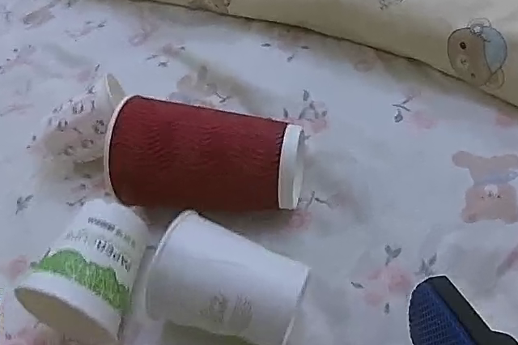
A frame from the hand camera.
physical length of the white cup located at (213, 279) ... 0.082 m
Euclidean distance the white cup located at (213, 279) to the ribbed dark-red cup located at (172, 155) ... 0.098 m
gripper opening for the white cup located at (213, 279) ... 0.056 m
farther from lens, the ribbed dark-red cup located at (172, 155) or the white cup located at (213, 279) ... the ribbed dark-red cup
